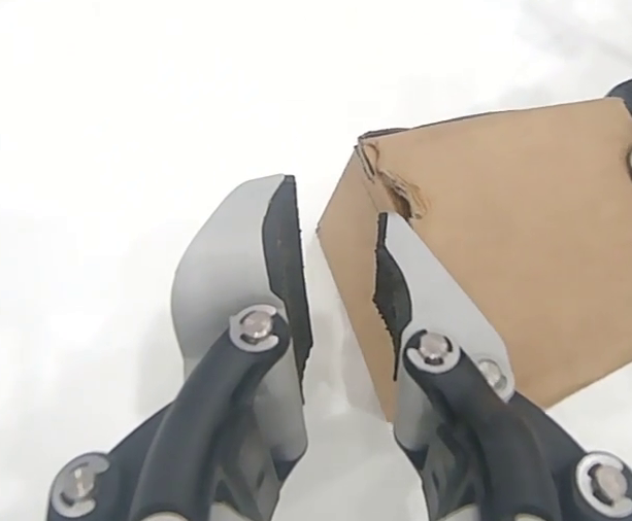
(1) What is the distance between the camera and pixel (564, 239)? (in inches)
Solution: 4.9
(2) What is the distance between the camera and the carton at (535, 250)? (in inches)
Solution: 4.9
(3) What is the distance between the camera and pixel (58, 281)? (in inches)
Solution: 7.3
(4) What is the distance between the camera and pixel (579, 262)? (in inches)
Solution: 4.9
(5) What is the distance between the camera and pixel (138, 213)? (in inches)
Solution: 7.7
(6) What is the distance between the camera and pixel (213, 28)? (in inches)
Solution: 8.8
